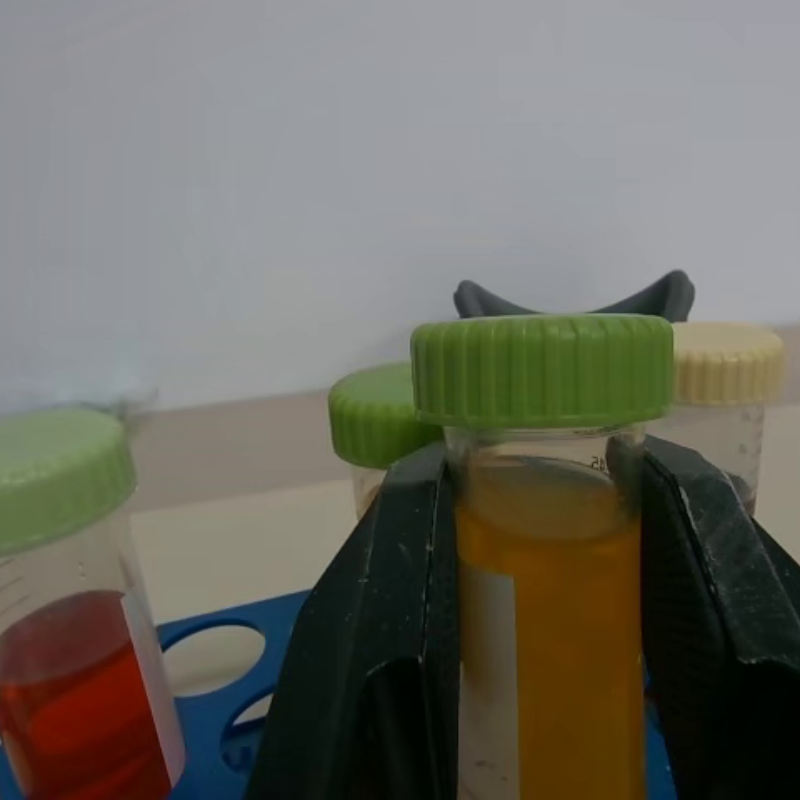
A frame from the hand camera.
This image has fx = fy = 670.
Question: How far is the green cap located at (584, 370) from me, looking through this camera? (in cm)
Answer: approximately 7.3 centimeters

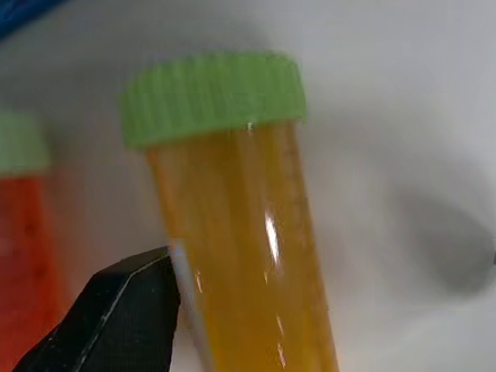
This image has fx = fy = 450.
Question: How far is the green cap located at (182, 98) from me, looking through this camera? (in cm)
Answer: approximately 7.7 centimeters

